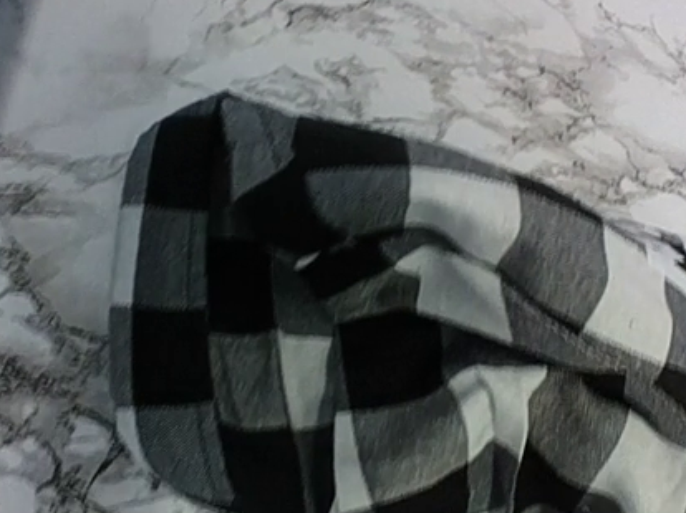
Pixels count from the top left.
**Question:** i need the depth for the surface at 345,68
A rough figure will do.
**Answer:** 10 inches

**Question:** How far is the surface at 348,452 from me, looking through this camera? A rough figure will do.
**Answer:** 8 inches

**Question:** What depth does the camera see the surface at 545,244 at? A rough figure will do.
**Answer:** 6 inches

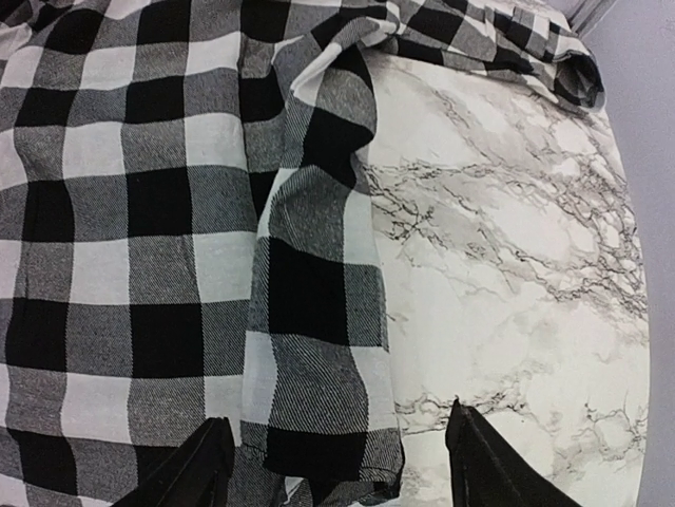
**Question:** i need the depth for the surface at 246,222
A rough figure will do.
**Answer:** 8 inches

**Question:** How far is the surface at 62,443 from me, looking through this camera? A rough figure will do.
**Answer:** 5 inches

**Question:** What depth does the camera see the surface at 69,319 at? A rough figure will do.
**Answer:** 6 inches

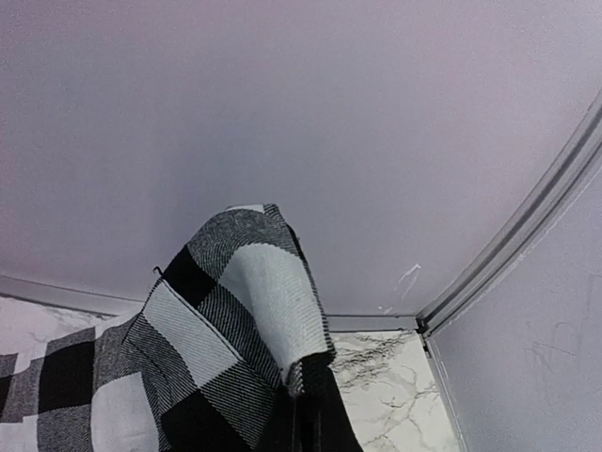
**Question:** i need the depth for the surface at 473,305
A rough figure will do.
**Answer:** 15 inches

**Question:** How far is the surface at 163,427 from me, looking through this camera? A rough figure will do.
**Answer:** 4 inches

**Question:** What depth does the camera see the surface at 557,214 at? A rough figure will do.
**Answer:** 11 inches

